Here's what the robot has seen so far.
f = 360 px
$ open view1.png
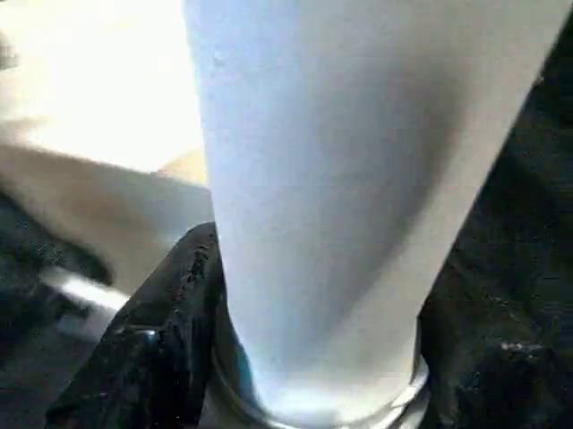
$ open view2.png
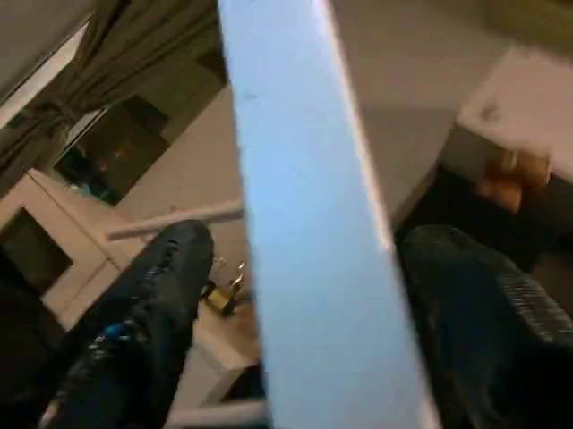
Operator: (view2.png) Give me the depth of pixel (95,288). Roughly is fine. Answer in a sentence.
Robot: I'd say 0.67 metres.
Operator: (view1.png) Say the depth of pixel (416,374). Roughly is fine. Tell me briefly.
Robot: Looks like 0.08 metres.
